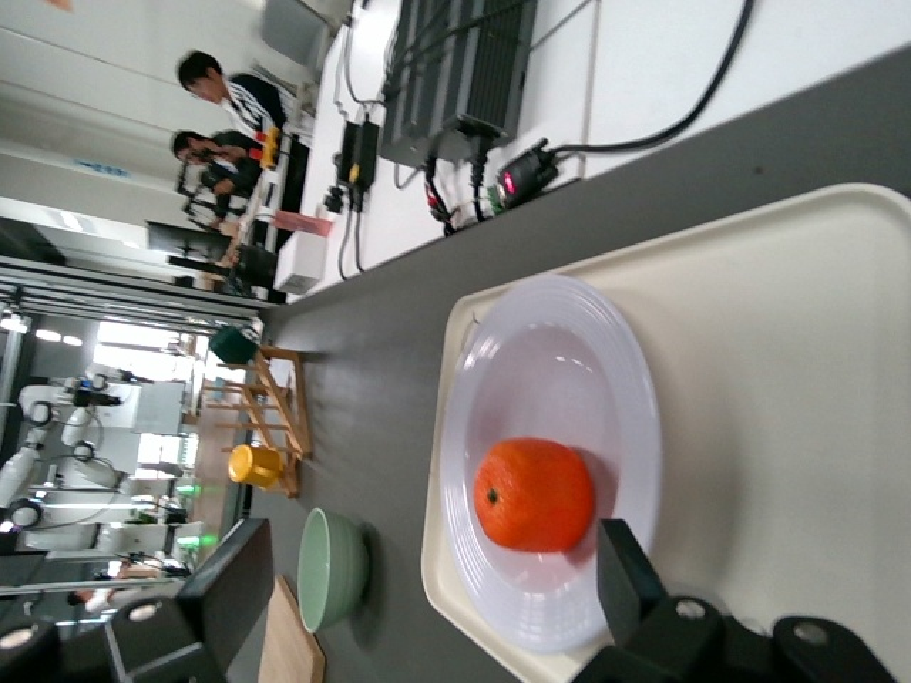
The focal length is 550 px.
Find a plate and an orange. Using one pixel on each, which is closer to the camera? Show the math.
Plate: at (551, 366), depth ≈ 39.0 cm
Orange: at (533, 483), depth ≈ 30.7 cm
Compare the depths: 30.7 < 39.0
Answer: orange
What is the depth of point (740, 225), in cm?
26.1
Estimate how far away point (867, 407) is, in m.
0.210
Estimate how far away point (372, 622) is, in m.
0.599
